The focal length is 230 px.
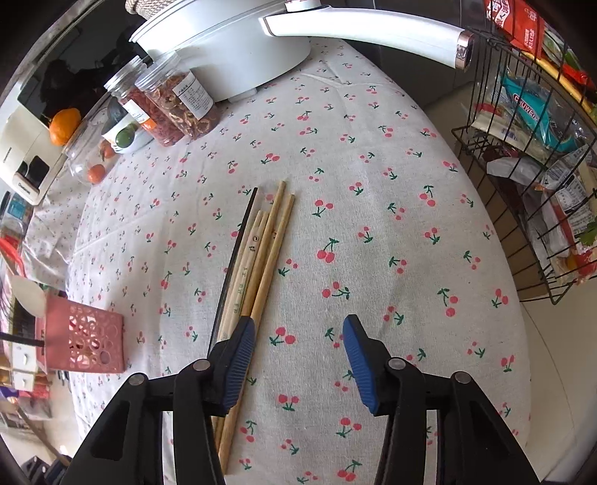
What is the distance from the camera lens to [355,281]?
0.143 meters

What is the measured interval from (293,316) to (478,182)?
1.120 ft

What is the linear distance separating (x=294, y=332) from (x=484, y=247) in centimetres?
14.2

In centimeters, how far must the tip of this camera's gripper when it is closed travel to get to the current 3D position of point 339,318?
2.5

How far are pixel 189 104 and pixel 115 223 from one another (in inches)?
7.54

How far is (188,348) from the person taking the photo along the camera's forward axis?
0.160 metres

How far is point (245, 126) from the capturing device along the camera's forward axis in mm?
222

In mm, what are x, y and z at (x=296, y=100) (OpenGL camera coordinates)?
(-5, 186, -215)

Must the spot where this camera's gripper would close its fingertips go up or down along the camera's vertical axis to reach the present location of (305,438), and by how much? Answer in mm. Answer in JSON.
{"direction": "down", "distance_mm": 77}

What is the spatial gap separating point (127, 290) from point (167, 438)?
0.525ft

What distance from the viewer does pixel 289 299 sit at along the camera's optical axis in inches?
5.96

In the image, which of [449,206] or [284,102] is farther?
[284,102]

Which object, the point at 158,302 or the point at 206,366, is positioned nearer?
the point at 206,366

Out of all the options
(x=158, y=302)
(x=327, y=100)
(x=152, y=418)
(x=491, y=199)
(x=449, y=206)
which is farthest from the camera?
(x=491, y=199)

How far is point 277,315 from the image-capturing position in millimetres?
150

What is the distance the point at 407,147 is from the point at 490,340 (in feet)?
0.525

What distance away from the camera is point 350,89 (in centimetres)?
20.1

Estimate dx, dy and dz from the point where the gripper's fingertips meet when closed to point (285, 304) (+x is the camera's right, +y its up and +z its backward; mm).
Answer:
(-11, 9, -22)

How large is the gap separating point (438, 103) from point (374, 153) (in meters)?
0.646

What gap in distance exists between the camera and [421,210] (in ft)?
0.469

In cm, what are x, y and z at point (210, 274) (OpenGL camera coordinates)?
(-7.3, -0.9, -17.5)

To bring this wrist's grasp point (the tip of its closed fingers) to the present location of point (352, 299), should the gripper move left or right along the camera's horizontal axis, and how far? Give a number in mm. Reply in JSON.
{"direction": "right", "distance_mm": 31}

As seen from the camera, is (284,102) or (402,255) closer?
(402,255)

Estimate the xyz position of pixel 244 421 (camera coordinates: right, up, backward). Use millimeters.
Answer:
(-40, -112, -131)

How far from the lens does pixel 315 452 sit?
0.367ft

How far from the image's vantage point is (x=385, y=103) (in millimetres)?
183

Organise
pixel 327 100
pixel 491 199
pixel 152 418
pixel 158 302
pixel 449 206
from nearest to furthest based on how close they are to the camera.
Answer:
pixel 152 418
pixel 449 206
pixel 158 302
pixel 327 100
pixel 491 199
